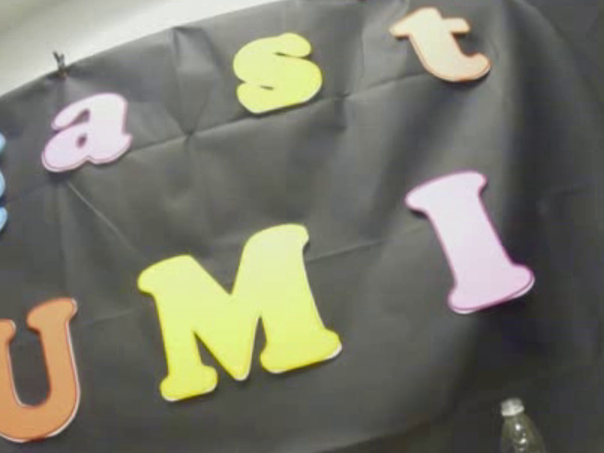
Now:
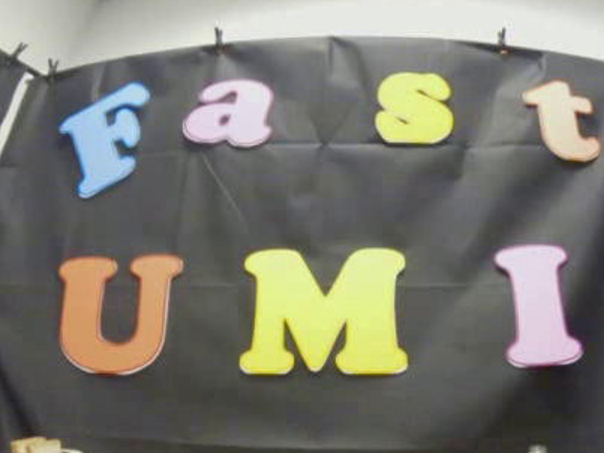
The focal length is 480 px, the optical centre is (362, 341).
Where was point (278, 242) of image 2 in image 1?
[166, 251]
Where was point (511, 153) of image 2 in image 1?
[394, 90]
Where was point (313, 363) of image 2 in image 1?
[238, 371]
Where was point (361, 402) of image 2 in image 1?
[302, 400]
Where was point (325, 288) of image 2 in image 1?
[228, 286]
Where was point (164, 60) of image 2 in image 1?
[12, 100]
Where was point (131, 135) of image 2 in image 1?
out of view
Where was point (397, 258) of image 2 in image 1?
[299, 231]
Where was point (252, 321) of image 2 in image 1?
[162, 343]
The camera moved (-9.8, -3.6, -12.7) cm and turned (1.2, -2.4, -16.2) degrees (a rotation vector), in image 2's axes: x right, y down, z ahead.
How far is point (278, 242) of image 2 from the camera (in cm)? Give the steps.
Same point in image 1: (166, 251)
Lens distortion: too large to triangulate
Estimated depth ≈ 104.8 cm
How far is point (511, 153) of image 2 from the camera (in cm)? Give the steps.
Same point in image 1: (394, 90)
Lens distortion: too large to triangulate
Estimated depth ≈ 105.4 cm
